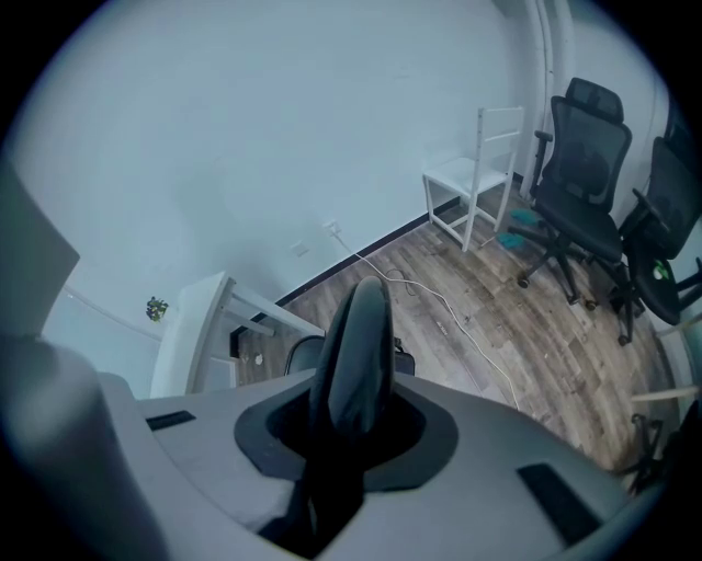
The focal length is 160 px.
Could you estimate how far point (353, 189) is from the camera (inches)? 34.5 in
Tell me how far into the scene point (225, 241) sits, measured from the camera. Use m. 0.819 m
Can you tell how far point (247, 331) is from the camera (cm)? 142.0 cm
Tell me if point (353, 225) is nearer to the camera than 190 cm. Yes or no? yes
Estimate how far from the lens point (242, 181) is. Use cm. 64.1 cm
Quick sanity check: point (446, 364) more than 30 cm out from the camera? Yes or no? yes
